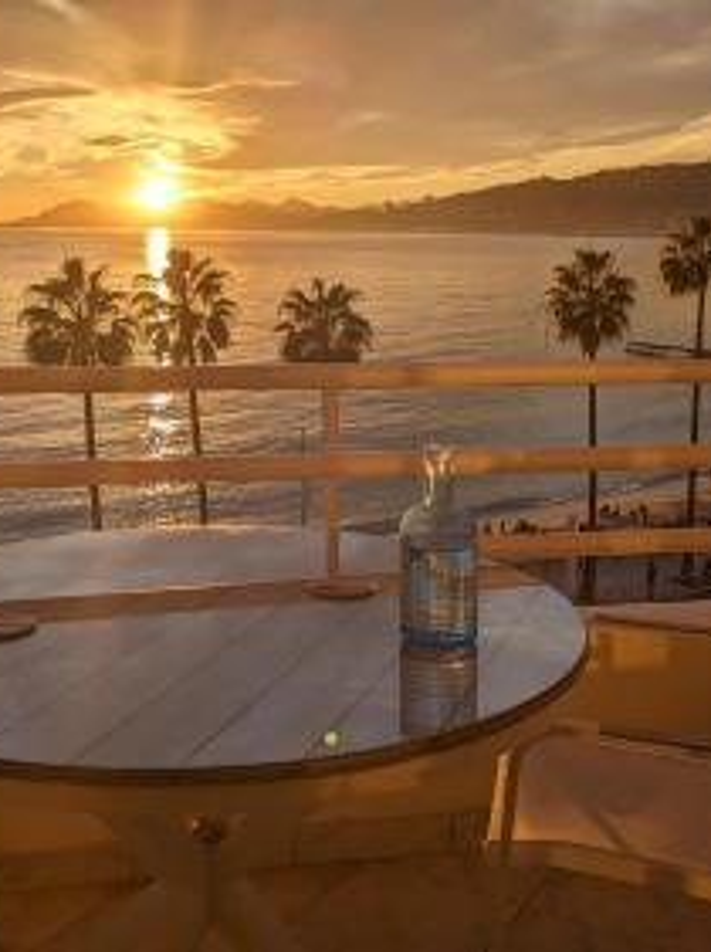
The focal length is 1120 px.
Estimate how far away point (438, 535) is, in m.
1.507
